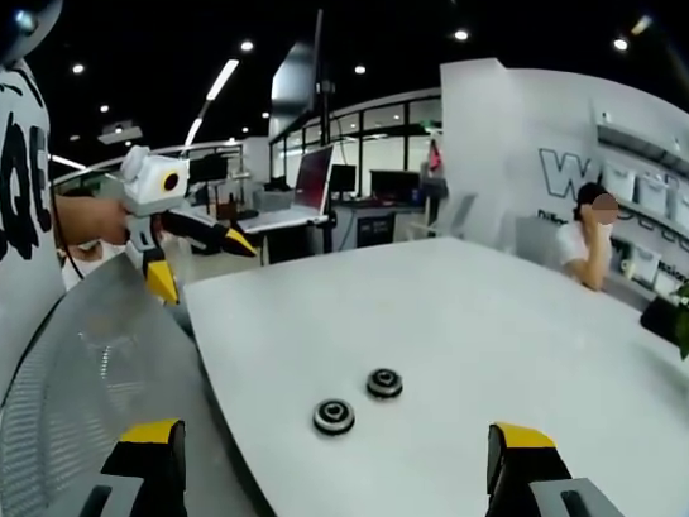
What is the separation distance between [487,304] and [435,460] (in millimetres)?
436

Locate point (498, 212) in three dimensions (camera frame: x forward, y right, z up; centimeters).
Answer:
(217.7, 143.1, 46.4)

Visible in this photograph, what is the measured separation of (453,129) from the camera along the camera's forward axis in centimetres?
233.7

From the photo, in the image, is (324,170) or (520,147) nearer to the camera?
(324,170)

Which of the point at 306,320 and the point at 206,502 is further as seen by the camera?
the point at 306,320

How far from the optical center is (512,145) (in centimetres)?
197.4

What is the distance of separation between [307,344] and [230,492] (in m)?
0.249

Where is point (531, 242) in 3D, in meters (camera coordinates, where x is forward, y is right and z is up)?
(1.575, 1.336, 0.162)

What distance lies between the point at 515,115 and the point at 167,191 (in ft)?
9.043

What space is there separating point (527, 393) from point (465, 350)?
128 mm

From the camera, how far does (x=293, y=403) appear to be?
0.267 metres

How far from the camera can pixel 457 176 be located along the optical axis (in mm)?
2393

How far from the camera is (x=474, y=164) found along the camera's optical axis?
225.5cm

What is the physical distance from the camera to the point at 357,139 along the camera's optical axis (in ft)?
14.047

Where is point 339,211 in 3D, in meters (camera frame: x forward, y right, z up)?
(2.383, -0.044, 0.422)

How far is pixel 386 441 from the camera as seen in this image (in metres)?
0.220

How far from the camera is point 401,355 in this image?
36.5 cm

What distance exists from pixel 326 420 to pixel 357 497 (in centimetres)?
8.6

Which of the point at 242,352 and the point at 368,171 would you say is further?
the point at 368,171

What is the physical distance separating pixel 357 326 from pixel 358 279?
0.734ft

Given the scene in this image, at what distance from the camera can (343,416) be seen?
0.233 metres

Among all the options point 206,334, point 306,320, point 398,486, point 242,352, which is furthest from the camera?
point 306,320

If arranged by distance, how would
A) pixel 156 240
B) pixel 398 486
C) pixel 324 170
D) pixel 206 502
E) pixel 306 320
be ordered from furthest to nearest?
pixel 324 170
pixel 306 320
pixel 156 240
pixel 398 486
pixel 206 502
